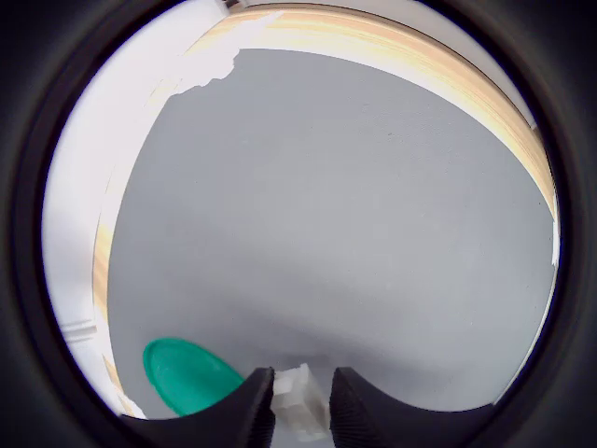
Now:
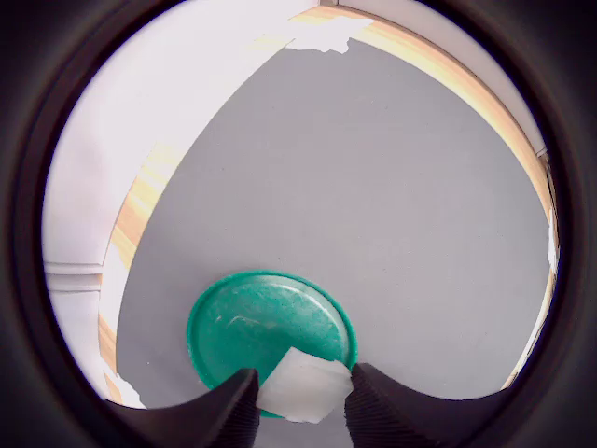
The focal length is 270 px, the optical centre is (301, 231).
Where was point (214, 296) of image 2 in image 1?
[148, 349]
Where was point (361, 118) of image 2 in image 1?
[226, 168]
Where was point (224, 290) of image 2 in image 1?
[152, 346]
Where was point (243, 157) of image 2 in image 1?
[140, 238]
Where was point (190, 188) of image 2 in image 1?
[119, 266]
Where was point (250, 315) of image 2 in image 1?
[170, 365]
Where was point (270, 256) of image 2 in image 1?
[170, 324]
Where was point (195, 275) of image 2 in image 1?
[137, 333]
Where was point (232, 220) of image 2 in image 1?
[144, 294]
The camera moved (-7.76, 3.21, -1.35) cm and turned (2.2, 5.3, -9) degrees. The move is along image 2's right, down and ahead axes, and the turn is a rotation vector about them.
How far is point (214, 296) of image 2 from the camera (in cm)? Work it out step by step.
In image 1: (148, 349)
Lens distortion: too large to triangulate
Depth by eye ≈ 11.9 cm
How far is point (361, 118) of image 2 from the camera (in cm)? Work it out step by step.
In image 1: (226, 168)
Lens distortion: too large to triangulate
Depth by eye ≈ 13.4 cm
